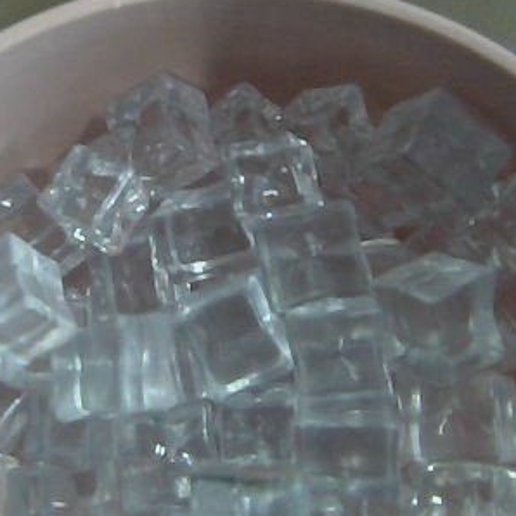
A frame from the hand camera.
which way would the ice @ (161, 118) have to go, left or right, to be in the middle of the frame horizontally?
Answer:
right
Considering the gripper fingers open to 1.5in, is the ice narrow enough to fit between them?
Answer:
yes
